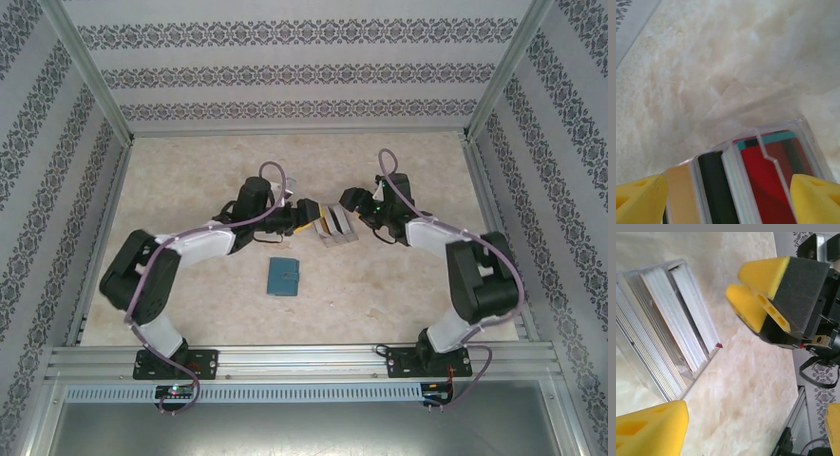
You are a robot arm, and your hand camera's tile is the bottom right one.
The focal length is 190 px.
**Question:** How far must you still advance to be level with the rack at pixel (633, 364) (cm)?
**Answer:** 8.3

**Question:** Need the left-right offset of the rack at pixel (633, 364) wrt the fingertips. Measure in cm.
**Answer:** left 11.9

